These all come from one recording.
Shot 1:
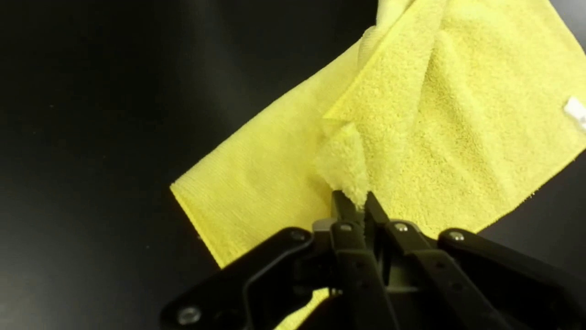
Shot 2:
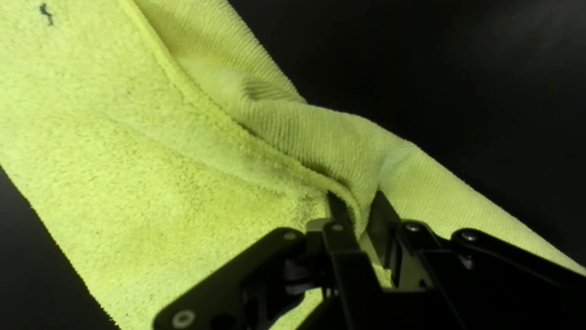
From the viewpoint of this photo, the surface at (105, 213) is 19.9cm away.
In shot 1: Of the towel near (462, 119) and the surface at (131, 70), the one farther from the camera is the towel near (462, 119).
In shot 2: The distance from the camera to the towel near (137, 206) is 19.5cm.
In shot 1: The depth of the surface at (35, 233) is 19.8cm.
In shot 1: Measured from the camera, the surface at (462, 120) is 25.6cm away.
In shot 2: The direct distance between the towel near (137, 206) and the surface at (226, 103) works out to 9.2cm.
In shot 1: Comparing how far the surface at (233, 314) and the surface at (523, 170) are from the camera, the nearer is the surface at (233, 314).
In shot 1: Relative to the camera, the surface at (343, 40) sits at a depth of 25.4cm.
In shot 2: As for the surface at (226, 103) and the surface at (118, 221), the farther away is the surface at (118, 221).
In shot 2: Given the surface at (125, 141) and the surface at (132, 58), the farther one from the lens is the surface at (125, 141).
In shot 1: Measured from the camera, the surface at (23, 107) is 20.6cm away.
